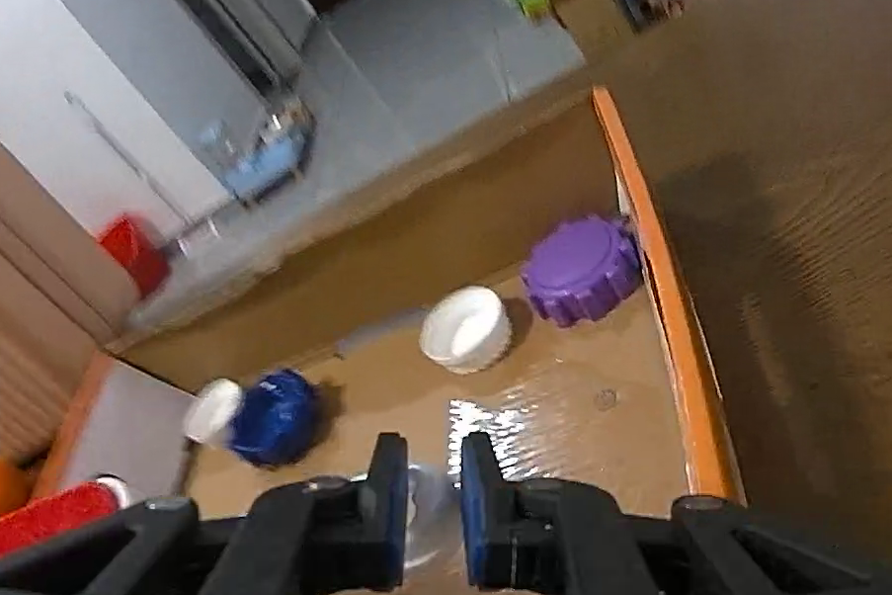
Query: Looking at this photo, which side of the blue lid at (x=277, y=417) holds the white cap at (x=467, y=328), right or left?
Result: right
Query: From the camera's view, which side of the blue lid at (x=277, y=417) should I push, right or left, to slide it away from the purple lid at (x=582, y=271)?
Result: right
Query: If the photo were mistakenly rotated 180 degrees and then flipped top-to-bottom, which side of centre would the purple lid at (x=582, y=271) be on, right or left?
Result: left
